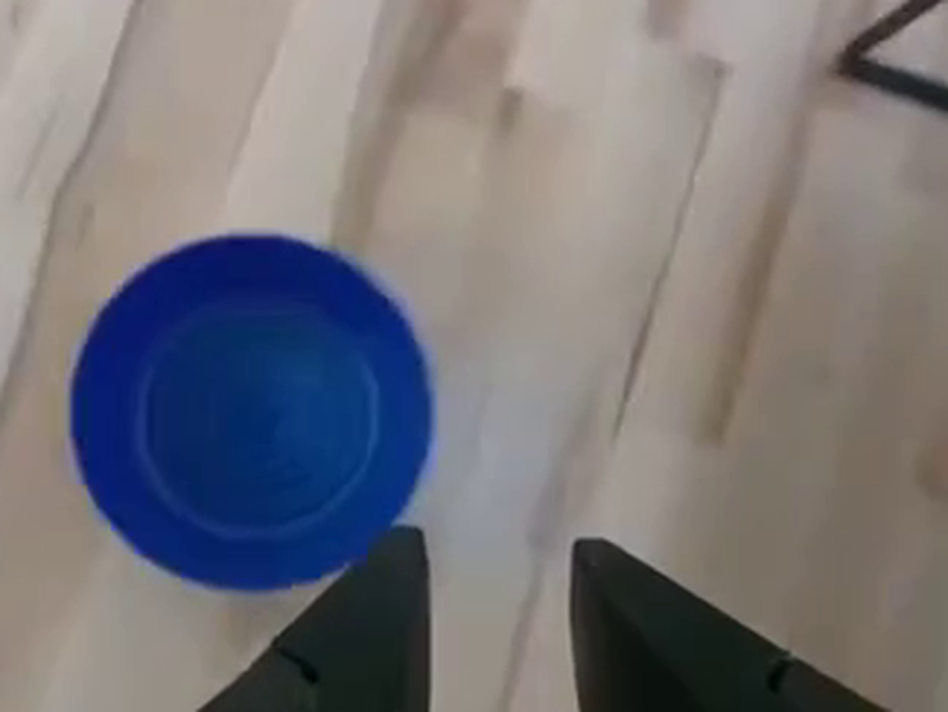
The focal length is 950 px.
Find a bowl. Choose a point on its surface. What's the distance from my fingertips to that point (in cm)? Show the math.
Where the fingertips would meet: at (509, 577), depth ~ 11.0 cm
Bowl: at (255, 409), depth ~ 35.9 cm
Ahead = object depth - fingertip depth = 35.9 - 11.0 = 24.9 cm
Right of the fingertips ~ -7.3 cm
Down from the fingertips ~ -2.0 cm
Straight-line distance = sqrt(ahead**2 + right**2 + down**2) = sqrt(24.9**2 + (-7.3)**2 + (-2.0)**2) = 26.0 cm
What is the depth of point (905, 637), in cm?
39.7
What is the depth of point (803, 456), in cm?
39.3
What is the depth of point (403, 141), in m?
0.37
